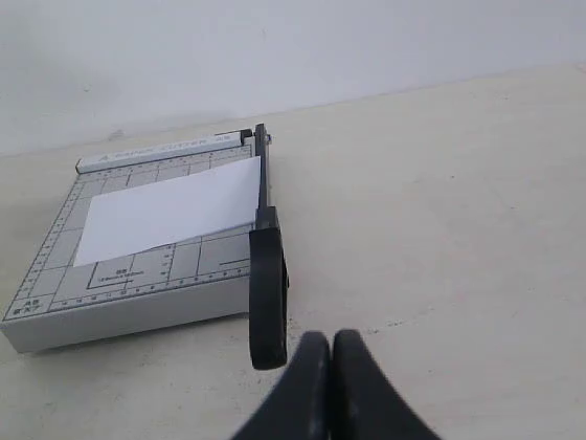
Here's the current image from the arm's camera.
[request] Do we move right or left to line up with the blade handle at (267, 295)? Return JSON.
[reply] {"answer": "left"}
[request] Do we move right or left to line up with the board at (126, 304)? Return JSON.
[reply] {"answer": "left"}
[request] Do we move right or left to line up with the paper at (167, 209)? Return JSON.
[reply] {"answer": "left"}
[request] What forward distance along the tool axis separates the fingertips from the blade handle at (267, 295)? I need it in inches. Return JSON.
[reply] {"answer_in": 5.9}
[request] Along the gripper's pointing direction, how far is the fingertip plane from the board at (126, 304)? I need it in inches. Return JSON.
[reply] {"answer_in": 8.3}
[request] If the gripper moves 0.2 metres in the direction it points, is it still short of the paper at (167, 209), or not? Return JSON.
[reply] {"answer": true}
